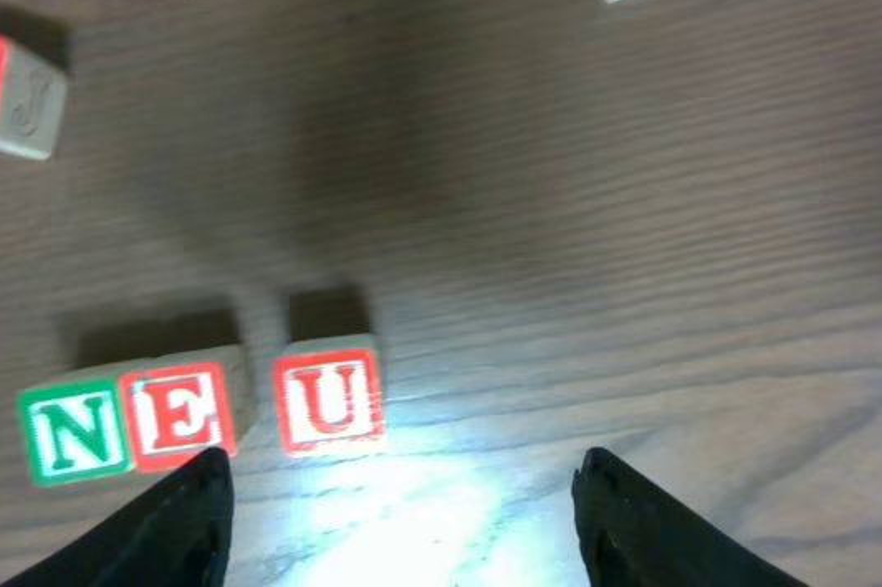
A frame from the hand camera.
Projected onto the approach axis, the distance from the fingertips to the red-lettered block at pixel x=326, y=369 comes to 5.9 centimeters.
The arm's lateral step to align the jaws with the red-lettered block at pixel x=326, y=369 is 2.0 centimeters left.
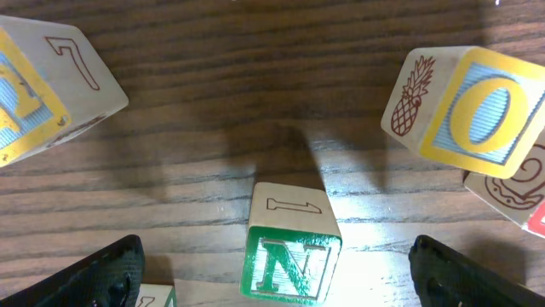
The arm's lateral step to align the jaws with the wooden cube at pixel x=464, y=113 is 5.0 centimeters right.
